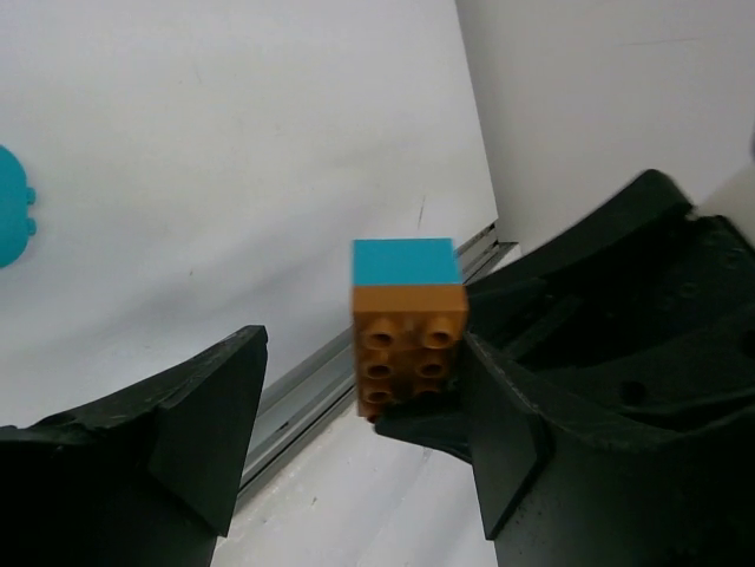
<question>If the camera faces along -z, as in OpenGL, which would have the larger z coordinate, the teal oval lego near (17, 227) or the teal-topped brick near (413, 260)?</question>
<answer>the teal-topped brick</answer>
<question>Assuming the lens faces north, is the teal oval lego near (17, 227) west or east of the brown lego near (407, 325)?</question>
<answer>west</answer>
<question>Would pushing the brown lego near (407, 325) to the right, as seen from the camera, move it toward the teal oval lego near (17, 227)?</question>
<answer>no</answer>
